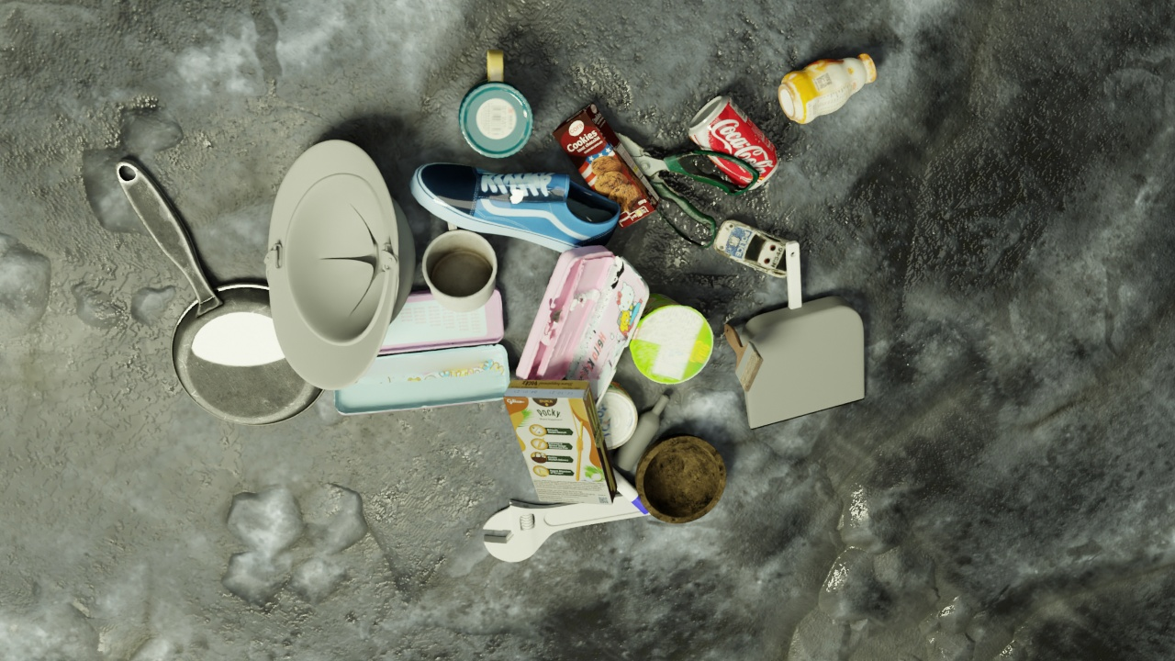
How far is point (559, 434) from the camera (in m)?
1.04
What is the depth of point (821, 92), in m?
0.96
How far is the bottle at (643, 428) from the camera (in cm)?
111.6
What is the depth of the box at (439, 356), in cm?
103.4
